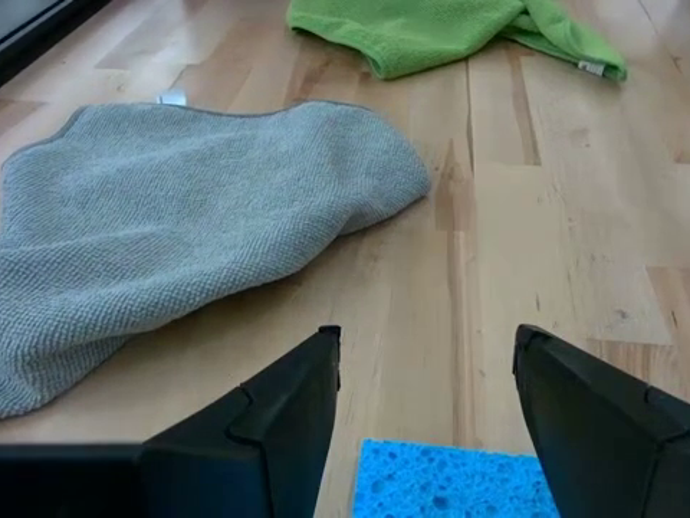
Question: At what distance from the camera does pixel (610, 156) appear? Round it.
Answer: 29 centimetres

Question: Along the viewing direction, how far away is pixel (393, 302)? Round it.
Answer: 22 centimetres

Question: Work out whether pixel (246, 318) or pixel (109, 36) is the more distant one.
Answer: pixel (109, 36)

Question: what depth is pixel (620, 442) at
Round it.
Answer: 6 centimetres

